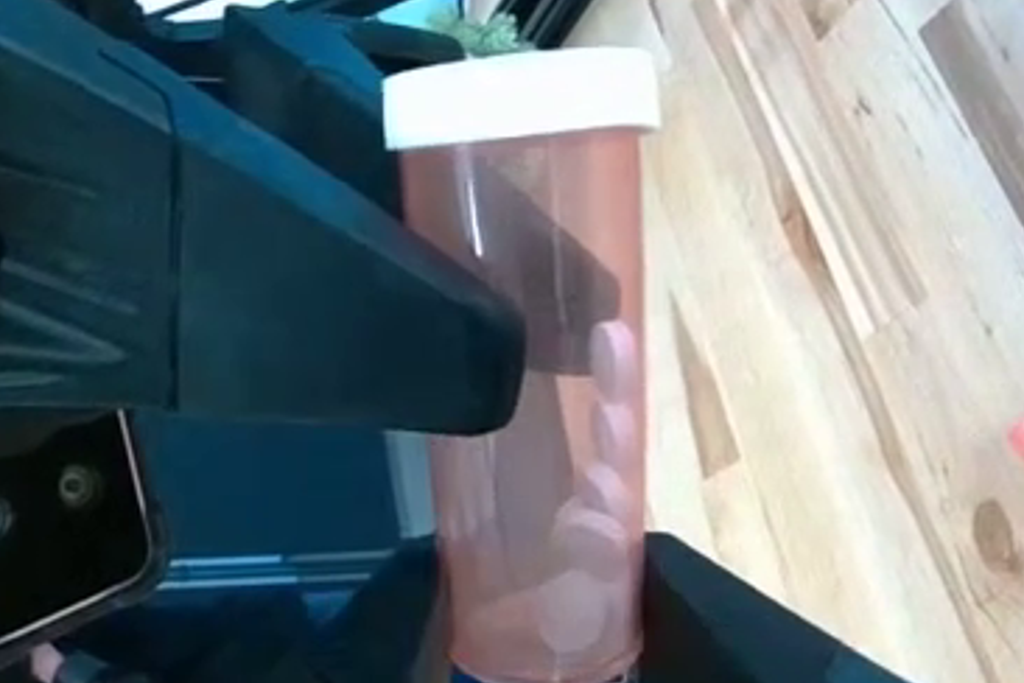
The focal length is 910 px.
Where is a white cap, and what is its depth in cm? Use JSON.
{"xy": [558, 90], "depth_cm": 8.4}
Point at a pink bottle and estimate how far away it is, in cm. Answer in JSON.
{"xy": [513, 127], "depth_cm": 8.5}
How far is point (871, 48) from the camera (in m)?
0.43
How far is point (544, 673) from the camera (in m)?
0.10
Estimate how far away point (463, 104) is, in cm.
8.6
